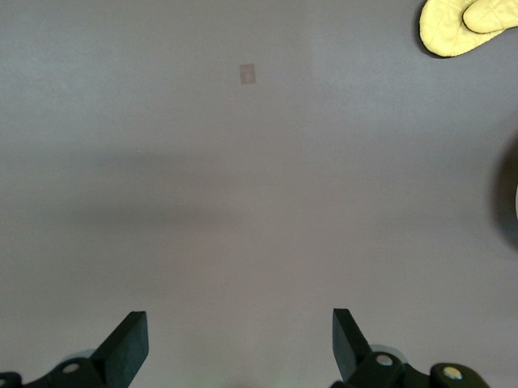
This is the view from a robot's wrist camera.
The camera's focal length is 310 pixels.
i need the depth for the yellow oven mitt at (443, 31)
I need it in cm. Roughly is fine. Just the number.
46
